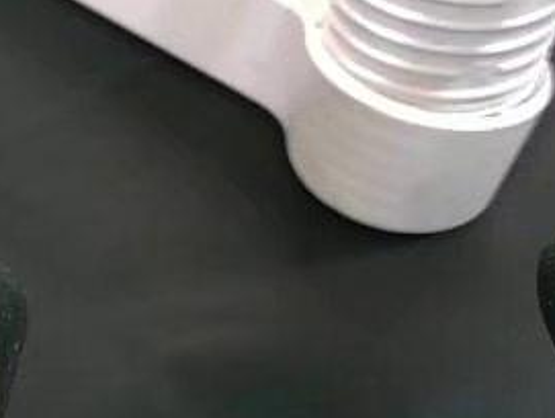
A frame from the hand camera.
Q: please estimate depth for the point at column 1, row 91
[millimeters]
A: approximately 231 mm
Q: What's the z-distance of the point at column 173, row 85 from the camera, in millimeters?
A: approximately 241 mm
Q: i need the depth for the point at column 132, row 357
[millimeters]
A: approximately 176 mm
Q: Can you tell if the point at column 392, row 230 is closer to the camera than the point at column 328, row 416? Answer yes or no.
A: no
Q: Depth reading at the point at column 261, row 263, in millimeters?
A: approximately 198 mm
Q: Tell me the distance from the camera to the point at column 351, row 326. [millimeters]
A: approximately 188 mm
